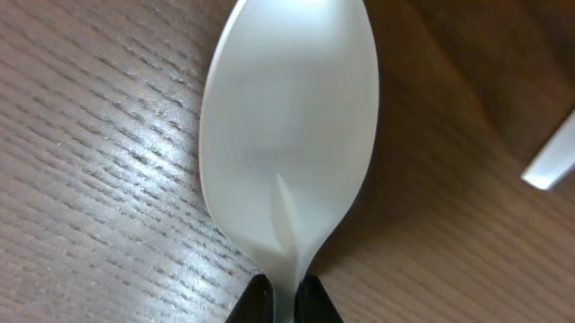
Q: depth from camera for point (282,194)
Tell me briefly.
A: Close to 89 mm.
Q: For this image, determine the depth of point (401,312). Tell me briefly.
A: The depth is 109 mm.
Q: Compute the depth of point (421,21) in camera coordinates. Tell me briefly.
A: 79 mm, roughly.
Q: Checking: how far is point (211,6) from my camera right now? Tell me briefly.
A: It's roughly 77 mm from the lens.
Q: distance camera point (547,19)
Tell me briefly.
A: I'd estimate 80 mm.
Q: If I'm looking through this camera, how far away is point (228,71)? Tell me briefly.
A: 79 mm or so.
